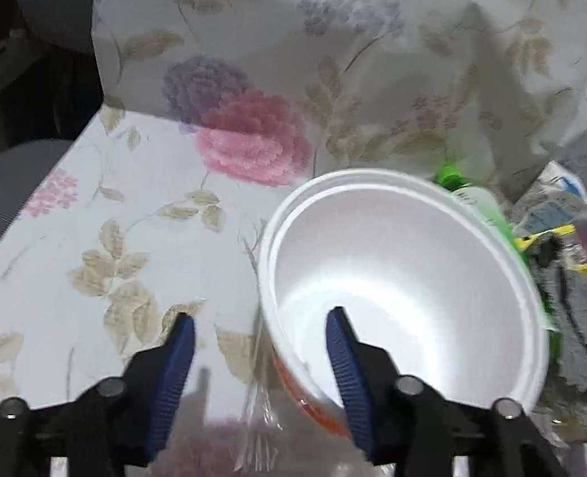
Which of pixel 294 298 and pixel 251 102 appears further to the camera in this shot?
pixel 251 102

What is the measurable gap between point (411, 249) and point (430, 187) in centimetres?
3.9

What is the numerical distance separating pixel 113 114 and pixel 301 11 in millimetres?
204

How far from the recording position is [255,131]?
30.9 cm

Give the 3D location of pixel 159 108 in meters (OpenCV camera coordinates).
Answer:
(-0.124, -0.123, 0.294)

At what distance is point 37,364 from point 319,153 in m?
0.273

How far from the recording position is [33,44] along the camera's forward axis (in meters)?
0.539

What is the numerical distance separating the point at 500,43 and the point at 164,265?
31.0 centimetres

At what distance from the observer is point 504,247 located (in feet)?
0.565

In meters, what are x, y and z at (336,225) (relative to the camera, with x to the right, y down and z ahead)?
(0.024, -0.007, 0.188)

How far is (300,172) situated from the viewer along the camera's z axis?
1.036ft

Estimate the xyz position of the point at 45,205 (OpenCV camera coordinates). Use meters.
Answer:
(-0.188, -0.025, 0.216)

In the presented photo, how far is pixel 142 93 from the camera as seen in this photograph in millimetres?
280

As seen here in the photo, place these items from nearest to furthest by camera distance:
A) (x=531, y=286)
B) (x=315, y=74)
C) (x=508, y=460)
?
(x=508, y=460), (x=531, y=286), (x=315, y=74)

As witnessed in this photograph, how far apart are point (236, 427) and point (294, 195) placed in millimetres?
122

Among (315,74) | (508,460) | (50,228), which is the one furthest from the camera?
(315,74)

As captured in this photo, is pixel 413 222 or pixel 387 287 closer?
pixel 413 222

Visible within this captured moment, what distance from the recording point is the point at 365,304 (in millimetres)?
214

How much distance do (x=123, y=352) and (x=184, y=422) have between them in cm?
5.3

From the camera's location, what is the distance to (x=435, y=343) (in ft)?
0.635

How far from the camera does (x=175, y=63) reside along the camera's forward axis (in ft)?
0.823

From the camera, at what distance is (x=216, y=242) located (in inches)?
9.50
